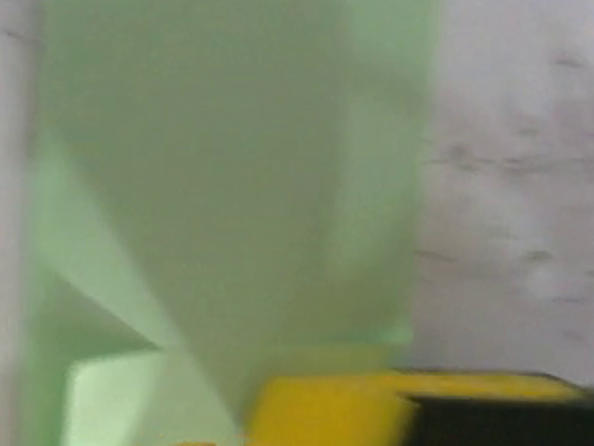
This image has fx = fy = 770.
| range to the paper at (226, 76) (cm) | 15.5 |
| measured depth of the surface at (429, 133) (cm) | 19.2 |
| distance from camera to the surface at (36, 125) (cm) | 13.1 |
| extra depth of the surface at (519, 115) over the surface at (141, 361) (cm) | 6.5 |
| Euclidean the surface at (429, 133)–the paper at (226, 76) (cm) | 6.0 |
| closest between the surface at (246, 443) and the surface at (71, 388) | surface at (71, 388) |
